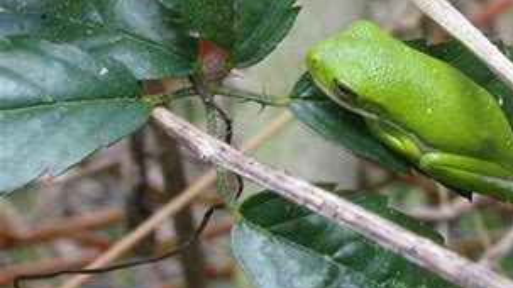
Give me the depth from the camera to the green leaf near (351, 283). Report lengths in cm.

approximately 22.2 centimetres

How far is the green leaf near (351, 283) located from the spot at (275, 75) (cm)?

approximately 12.4 centimetres

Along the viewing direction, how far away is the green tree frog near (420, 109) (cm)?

approximately 27.0 centimetres

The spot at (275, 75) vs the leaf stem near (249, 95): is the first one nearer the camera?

no

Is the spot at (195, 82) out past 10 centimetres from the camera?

yes

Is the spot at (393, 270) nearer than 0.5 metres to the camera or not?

yes

